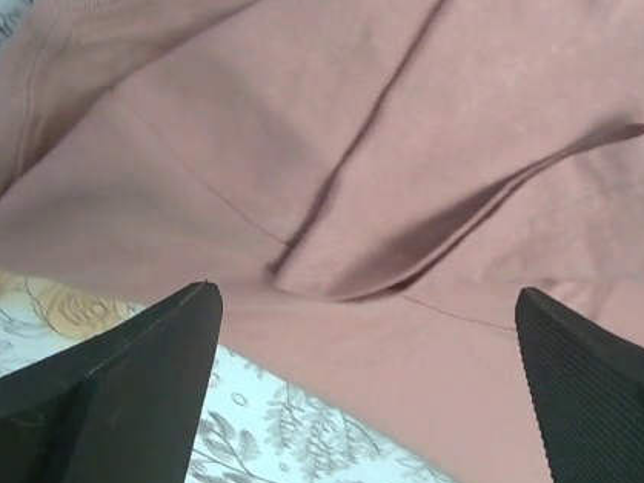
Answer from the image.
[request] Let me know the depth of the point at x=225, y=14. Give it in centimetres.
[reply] 18.2 centimetres
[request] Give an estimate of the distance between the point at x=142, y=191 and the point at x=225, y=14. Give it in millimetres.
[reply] 61 millimetres
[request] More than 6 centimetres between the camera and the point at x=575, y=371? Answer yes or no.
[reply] Yes
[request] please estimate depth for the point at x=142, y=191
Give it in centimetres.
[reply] 19.5 centimetres
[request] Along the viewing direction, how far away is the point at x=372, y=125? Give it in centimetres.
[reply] 21.0 centimetres
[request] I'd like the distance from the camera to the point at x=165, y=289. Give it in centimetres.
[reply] 21.4 centimetres
